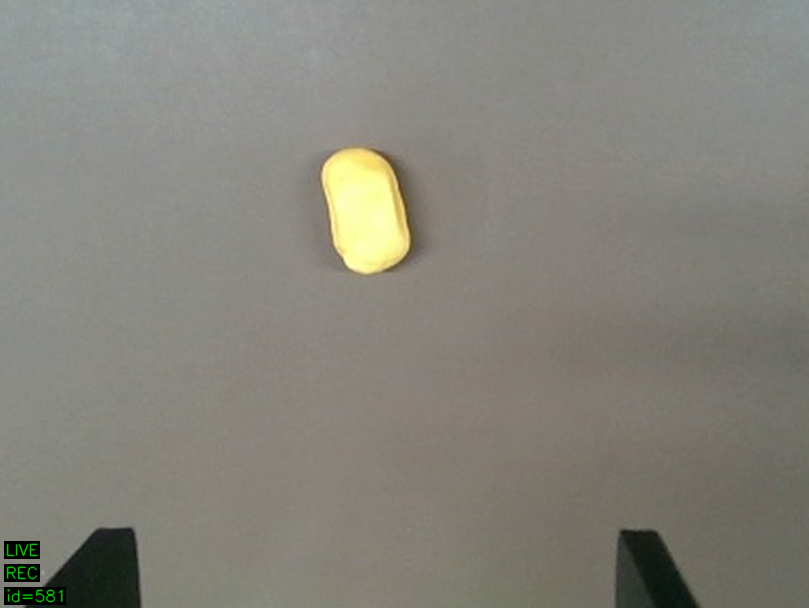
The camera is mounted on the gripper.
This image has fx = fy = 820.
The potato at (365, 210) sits 16.7 inches from the gripper's fingertips.
